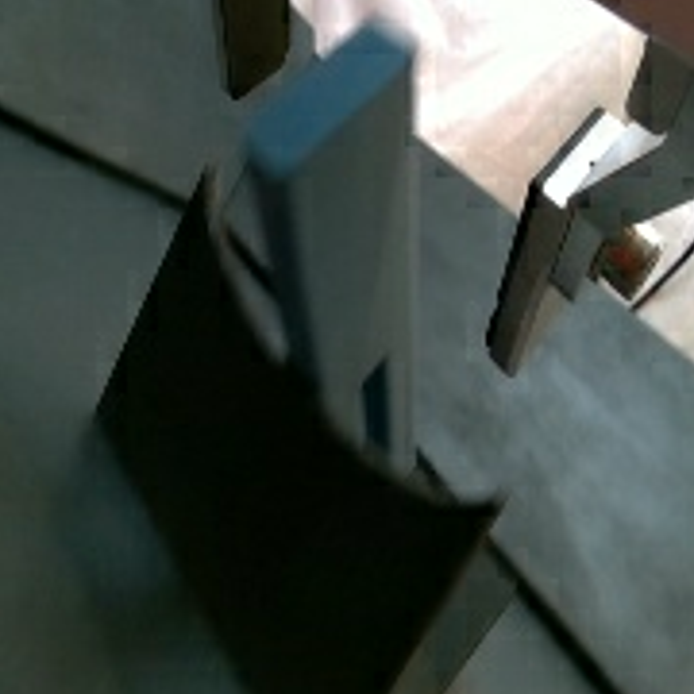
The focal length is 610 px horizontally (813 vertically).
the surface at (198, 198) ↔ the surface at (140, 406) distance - 2in
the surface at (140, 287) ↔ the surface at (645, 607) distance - 12in
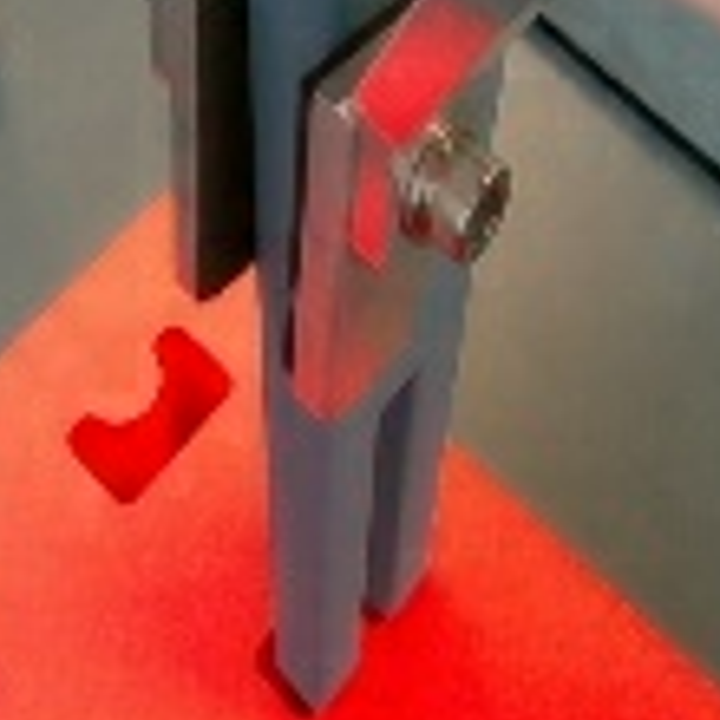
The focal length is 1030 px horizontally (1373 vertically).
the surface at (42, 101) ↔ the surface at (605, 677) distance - 11in
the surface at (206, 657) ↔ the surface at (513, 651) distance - 3in
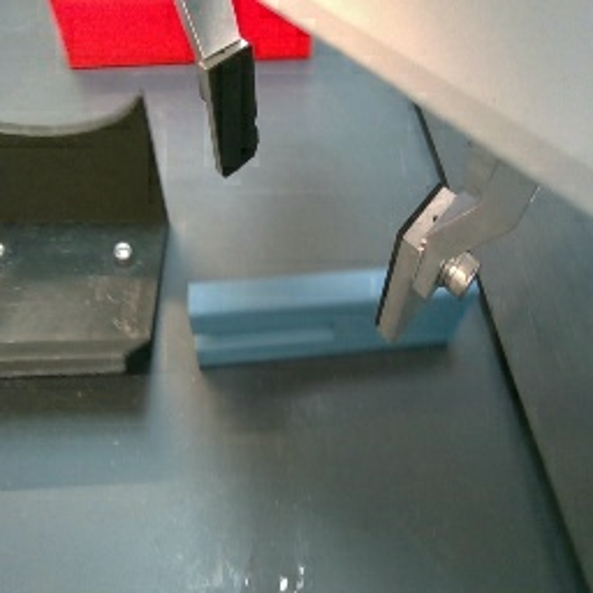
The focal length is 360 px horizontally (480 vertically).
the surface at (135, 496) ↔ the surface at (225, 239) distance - 5in
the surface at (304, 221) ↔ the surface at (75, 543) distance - 8in
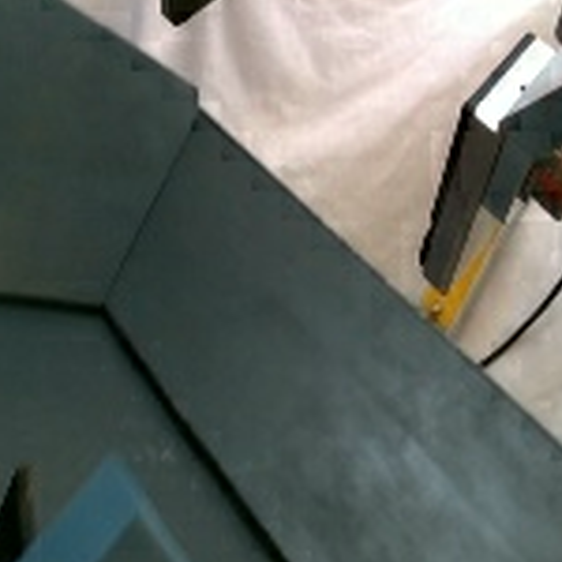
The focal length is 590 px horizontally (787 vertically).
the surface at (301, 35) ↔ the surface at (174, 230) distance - 11in
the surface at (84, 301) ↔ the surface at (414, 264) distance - 13in
